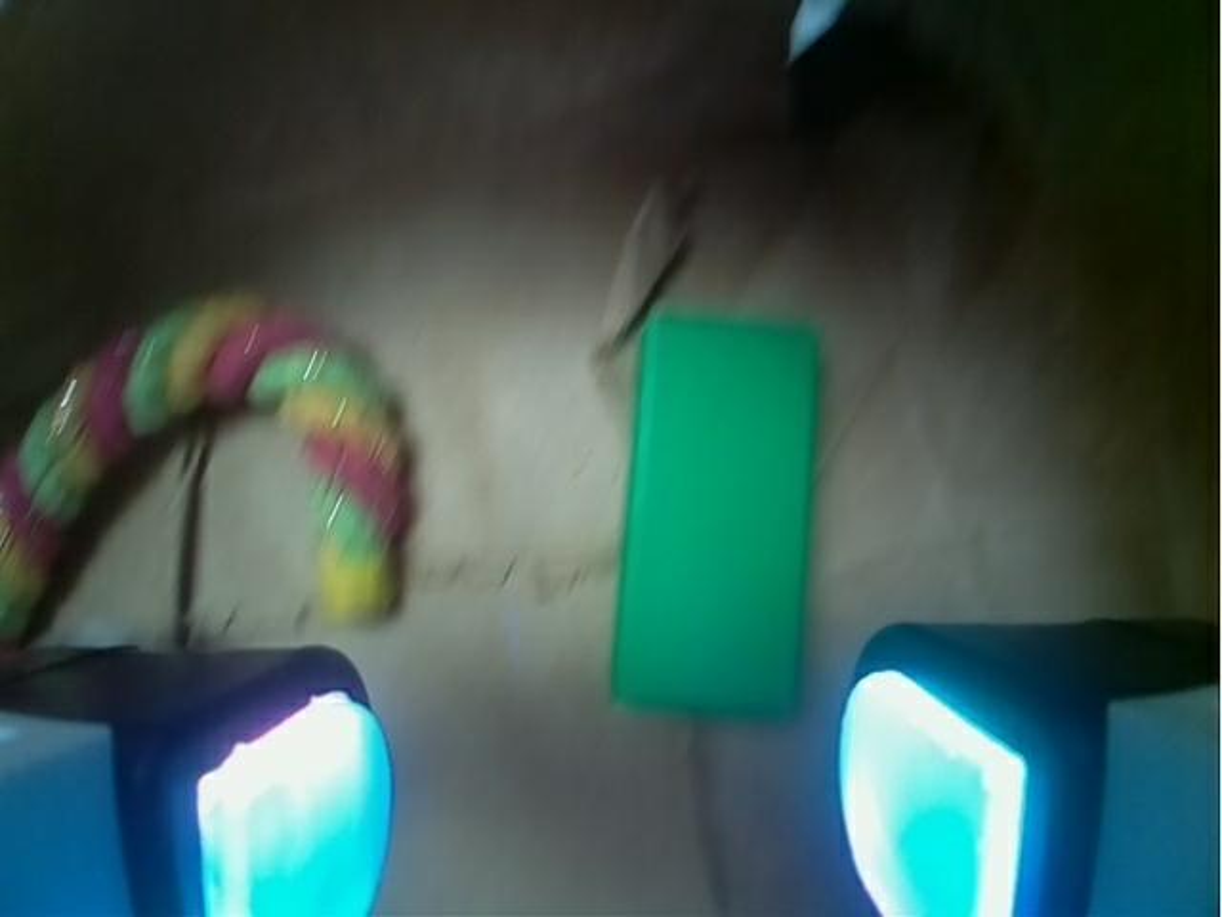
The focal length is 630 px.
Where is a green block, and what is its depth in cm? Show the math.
Location: (728, 396)
Opposite edges: (703, 712), (736, 322)
Size in pixels = √((736 - 703)² + (712 - 322)²) = 391 px
True size ≈ 6.2 cm
Depth = focal length · true size / size in pixels = 630 · 6.2 / 391 = 10.0 cm
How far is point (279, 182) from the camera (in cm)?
12.5
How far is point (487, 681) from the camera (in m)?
0.122
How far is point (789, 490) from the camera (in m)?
0.099
